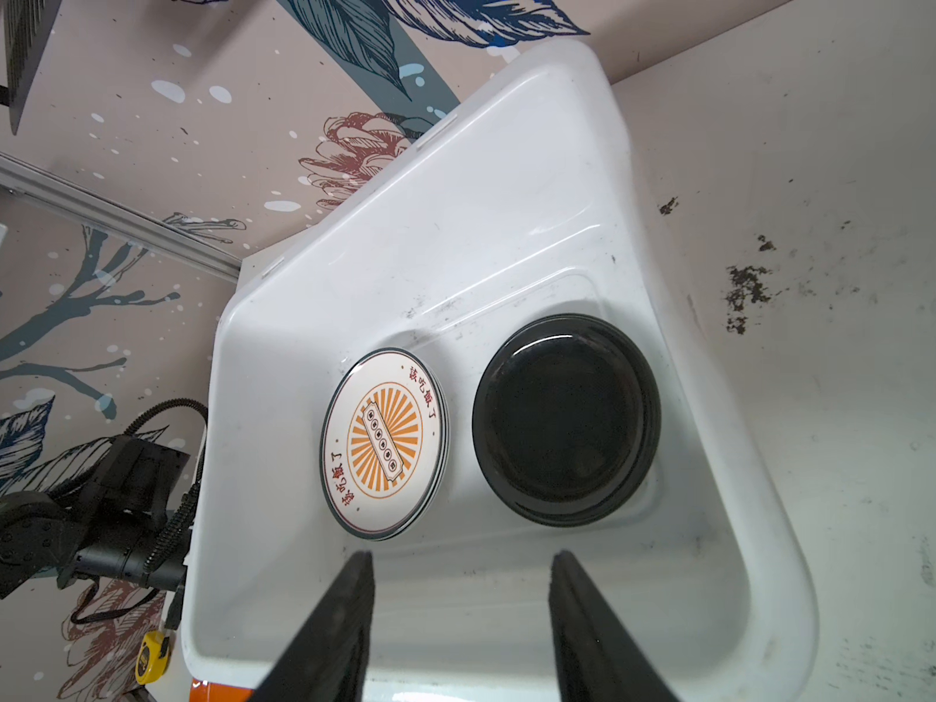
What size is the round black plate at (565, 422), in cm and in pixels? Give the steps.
Real span: about 14.9 cm
Edge pixels: (472, 420), (660, 420)
Span in the image = 660 - 472 = 188 px
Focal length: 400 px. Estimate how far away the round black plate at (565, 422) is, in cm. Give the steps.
Depth = focal length * real span / span in the image = 400 * 14.9 / 188 = 31.7 cm
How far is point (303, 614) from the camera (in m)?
0.361
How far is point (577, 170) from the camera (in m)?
0.298
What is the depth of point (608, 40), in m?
0.359
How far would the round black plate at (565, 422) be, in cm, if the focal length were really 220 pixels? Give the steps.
Depth = focal length * real span / span in the image = 220 * 14.9 / 188 = 17.4 cm
